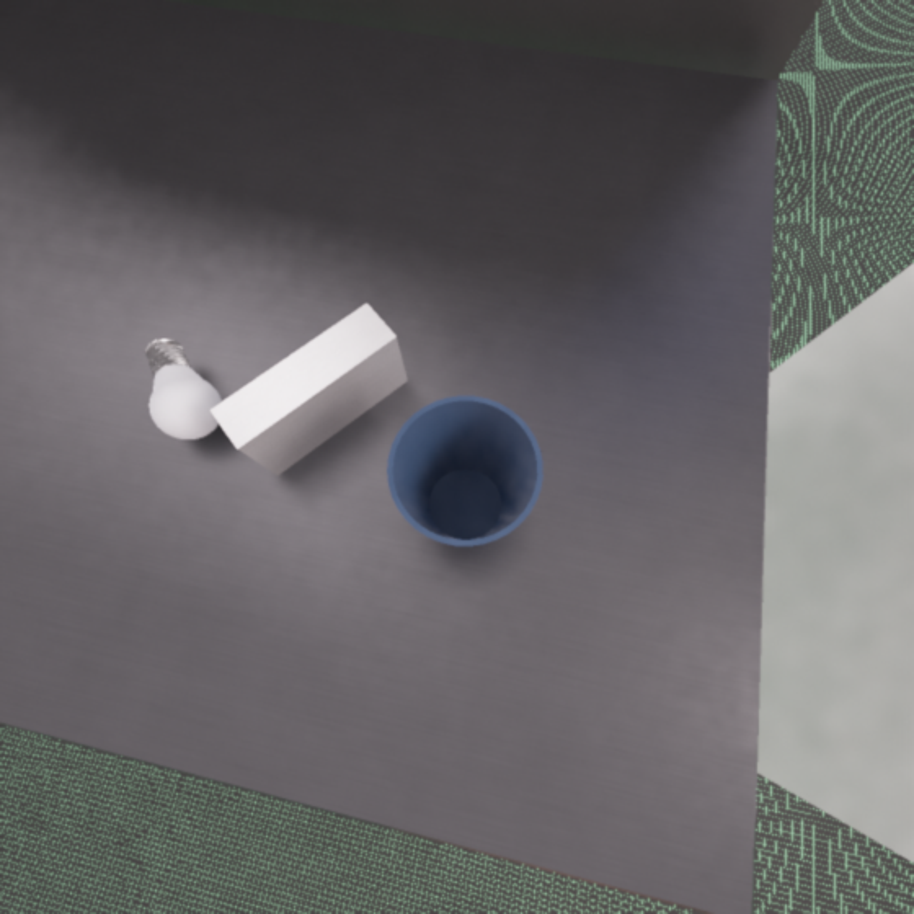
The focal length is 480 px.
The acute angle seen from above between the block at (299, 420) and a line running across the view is 39°.
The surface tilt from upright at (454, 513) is 90°.
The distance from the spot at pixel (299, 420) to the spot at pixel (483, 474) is 5.3in.
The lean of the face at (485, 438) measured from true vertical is 7°.
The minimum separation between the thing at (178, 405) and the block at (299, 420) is 0.9in.
